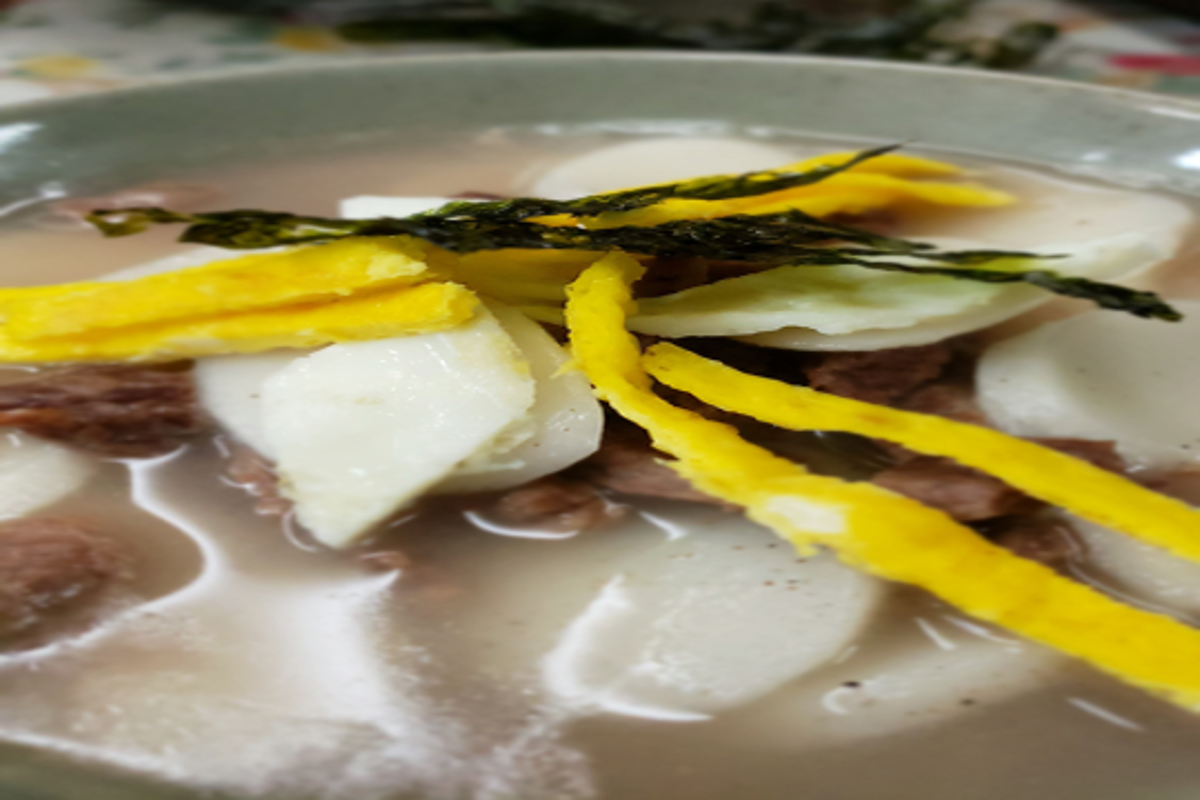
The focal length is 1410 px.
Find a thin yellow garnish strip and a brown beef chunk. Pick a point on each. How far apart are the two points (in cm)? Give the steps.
Thin yellow garnish strip: at (825, 194), depth: about 14.4 cm
Brown beef chunk: at (978, 485), depth: about 10.9 cm
Gap in the image plane: about 2.8 cm
Depth gap = 14.4 - 10.9 = 3.5 cm
Distance = sqrt(gap in the image plane^2 + depth gap^2) = sqrt(2.8^2 + 3.5^2) = 4.5 cm
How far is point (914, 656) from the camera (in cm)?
10.4
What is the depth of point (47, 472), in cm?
11.8
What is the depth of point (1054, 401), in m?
0.119
